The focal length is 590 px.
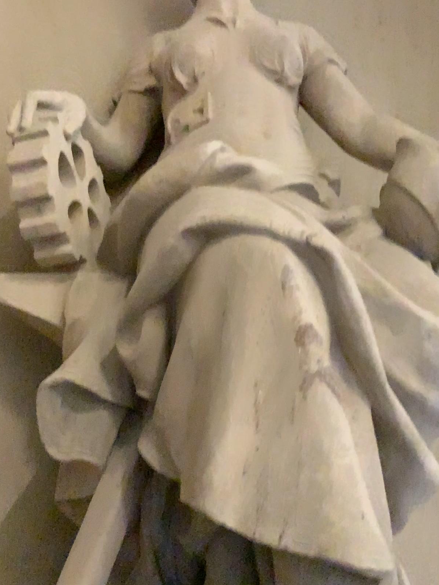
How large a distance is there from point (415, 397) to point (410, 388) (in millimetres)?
26

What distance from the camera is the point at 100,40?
276 centimetres

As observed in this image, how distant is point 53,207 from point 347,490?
1.17 meters

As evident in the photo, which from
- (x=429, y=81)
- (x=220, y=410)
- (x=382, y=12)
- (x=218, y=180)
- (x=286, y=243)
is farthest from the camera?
(x=382, y=12)

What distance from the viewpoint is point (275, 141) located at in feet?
6.74

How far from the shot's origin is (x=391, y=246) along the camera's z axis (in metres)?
1.70

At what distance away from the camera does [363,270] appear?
149cm

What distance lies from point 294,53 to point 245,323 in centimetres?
159

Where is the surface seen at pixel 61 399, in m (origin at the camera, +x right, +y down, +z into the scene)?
(-0.39, 0.27, 1.48)

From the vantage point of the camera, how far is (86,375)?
4.95ft

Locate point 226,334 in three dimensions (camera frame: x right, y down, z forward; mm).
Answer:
(13, 78, 1106)

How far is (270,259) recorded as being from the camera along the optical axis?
1.13 meters

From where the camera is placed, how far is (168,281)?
1307mm

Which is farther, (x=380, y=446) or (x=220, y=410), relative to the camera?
(x=380, y=446)

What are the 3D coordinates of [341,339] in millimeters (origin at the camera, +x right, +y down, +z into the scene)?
(253, 97, 1213)

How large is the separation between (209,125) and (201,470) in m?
1.40

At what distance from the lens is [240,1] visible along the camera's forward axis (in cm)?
245

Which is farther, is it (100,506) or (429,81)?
(429,81)

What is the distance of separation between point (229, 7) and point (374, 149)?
35.2 inches

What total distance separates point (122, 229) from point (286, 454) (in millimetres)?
906

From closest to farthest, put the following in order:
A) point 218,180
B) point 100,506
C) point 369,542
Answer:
point 369,542, point 100,506, point 218,180

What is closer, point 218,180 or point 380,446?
point 380,446

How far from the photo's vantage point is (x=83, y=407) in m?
1.51
